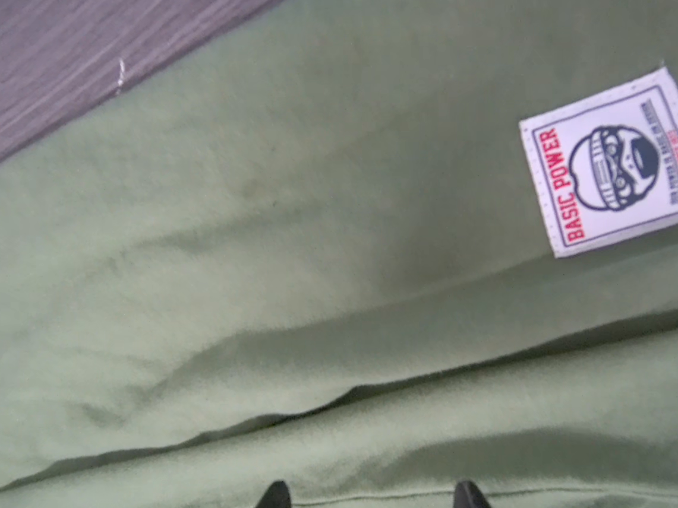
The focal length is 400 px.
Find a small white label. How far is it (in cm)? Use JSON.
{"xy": [615, 161], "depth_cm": 11.8}
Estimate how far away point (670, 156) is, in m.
0.114
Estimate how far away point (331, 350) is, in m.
0.151
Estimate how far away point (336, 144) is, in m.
0.136
